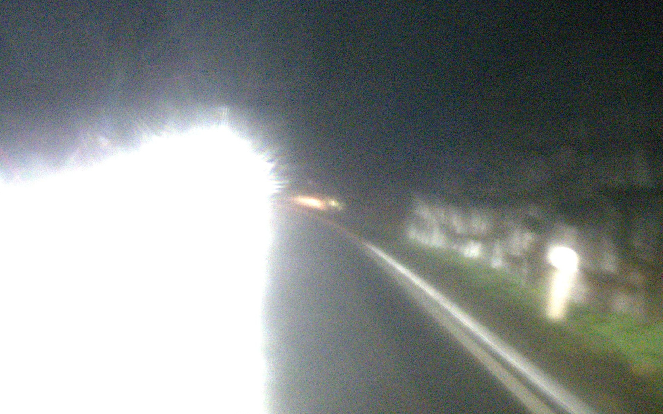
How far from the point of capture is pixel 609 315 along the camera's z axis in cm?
1138

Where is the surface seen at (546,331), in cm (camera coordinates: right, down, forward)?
(210, 124, 1146)

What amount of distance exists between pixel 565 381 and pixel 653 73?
384cm

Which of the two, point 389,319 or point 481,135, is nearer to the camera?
point 389,319

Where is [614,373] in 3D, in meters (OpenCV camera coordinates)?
(2.06, 1.23, 8.55)

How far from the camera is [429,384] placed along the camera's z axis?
29.9 ft

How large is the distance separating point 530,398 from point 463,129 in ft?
56.1

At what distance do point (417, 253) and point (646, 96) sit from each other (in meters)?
13.0

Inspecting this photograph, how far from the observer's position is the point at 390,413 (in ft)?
26.2

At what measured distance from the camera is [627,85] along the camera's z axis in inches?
489

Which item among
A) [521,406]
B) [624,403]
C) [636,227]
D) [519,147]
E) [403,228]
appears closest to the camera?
[624,403]

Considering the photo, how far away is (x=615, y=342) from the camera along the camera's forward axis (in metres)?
9.86

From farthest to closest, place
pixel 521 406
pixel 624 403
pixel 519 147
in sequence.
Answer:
1. pixel 519 147
2. pixel 521 406
3. pixel 624 403

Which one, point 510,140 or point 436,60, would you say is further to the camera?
point 436,60

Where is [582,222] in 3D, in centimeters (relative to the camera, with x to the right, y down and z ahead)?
(249, 19, 1162)

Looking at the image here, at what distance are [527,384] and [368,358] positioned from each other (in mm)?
1866

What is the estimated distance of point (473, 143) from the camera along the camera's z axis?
2324 centimetres

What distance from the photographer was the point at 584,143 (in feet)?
44.8

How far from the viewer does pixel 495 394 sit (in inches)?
351

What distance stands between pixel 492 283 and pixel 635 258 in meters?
5.04

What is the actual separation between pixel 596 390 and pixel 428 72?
54.8m

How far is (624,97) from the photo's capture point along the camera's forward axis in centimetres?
1220

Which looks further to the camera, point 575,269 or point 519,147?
point 519,147
